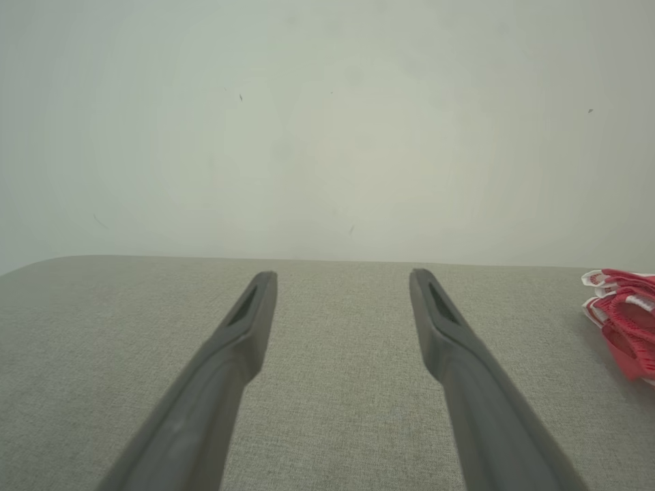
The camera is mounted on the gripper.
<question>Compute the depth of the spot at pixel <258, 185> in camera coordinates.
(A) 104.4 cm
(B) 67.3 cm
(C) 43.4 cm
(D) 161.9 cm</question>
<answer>B</answer>
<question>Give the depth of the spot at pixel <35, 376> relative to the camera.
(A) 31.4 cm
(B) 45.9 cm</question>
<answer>A</answer>
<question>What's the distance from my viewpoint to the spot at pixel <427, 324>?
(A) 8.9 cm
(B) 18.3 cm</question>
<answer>A</answer>
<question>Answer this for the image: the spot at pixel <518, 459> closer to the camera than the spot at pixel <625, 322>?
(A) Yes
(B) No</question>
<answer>A</answer>
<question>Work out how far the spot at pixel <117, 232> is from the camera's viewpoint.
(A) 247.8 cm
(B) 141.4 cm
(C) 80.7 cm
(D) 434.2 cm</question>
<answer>C</answer>
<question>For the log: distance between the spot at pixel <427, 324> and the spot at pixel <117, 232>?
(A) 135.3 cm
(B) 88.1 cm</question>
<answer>B</answer>
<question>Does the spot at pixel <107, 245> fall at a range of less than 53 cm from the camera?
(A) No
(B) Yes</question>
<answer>A</answer>
